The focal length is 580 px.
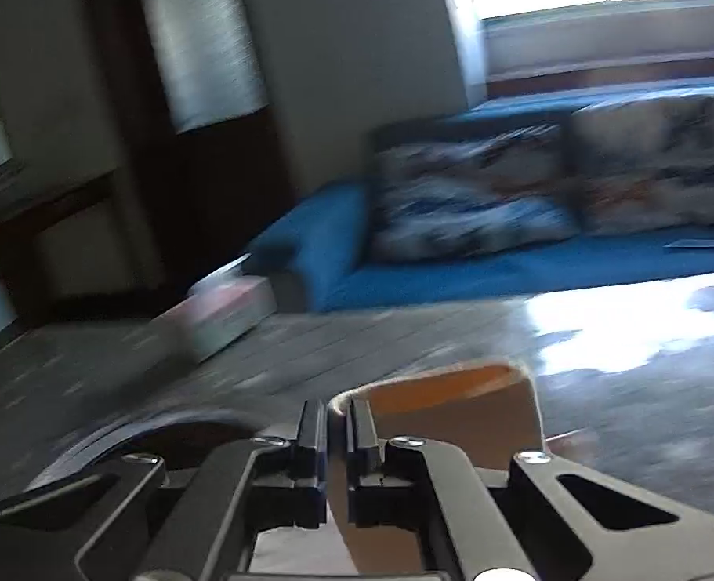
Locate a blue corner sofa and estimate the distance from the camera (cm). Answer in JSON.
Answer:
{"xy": [568, 257], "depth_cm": 156.4}

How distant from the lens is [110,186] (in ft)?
8.700

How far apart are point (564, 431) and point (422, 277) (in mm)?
1201

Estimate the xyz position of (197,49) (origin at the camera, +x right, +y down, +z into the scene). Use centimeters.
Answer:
(-78.8, -119.8, 264.1)

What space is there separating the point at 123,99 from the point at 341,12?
1.178m

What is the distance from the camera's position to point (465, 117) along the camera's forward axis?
195.9 centimetres

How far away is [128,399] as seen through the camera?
0.657 m

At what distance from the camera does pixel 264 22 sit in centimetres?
212.3

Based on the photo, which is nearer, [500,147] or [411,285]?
[411,285]

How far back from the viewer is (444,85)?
2.036 metres

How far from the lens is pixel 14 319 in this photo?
3287 mm

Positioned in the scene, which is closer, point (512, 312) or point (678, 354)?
point (678, 354)

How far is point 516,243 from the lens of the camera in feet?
5.567

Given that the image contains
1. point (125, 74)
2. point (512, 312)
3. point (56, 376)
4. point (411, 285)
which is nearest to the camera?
point (512, 312)

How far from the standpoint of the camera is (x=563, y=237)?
168.1 centimetres

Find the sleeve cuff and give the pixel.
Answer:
(458, 397)

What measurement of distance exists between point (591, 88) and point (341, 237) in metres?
1.137

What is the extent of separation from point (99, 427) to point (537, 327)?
0.500 m

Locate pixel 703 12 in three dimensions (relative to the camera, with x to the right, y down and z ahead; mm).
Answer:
(1579, -1231, 2064)

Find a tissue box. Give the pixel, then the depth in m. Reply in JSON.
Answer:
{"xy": [226, 316], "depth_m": 0.743}
